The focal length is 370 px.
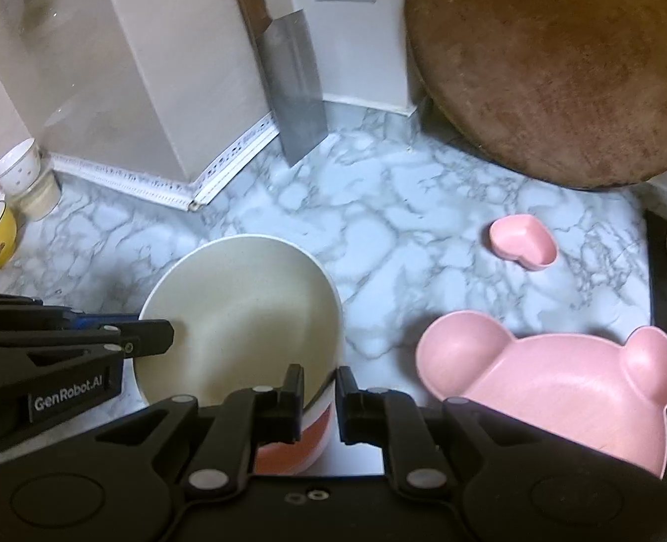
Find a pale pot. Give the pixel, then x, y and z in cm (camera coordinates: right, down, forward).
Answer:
[249, 321], at (-4.8, 2.9, 20.5)

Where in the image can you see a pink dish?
(297, 450)

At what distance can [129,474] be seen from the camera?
1.97 inches

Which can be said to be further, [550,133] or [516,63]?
[550,133]

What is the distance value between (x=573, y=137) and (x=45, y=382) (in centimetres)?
50.1

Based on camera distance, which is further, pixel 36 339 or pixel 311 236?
pixel 311 236

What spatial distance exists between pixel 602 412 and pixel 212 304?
0.987 ft

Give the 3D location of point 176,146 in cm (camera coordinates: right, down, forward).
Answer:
(-15.4, -12.5, 32.9)

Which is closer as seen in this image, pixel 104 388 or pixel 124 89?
pixel 104 388

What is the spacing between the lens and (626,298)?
31.4cm

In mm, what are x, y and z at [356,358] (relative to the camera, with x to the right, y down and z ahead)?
(20, 75, 313)

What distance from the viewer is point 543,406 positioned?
23.9cm

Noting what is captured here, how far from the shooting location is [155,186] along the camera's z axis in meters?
0.397

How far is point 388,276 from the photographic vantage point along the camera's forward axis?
1.183ft

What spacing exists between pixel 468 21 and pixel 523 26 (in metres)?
0.059

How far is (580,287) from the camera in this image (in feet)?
1.085

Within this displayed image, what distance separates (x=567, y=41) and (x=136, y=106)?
43.9 centimetres

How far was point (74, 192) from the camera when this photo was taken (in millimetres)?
534

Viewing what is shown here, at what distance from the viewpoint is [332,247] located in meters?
0.390
